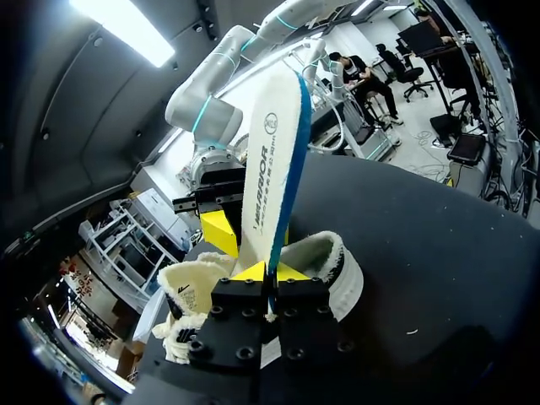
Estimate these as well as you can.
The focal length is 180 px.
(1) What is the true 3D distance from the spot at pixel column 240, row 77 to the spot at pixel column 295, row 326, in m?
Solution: 5.244 m
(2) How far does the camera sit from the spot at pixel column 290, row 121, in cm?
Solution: 7.5 cm
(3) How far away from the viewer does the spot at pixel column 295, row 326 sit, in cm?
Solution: 5.9 cm
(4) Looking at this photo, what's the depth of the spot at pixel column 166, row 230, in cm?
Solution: 347.8 cm
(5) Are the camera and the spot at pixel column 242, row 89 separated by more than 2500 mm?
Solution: Yes
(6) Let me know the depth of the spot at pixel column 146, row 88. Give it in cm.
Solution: 234.4 cm
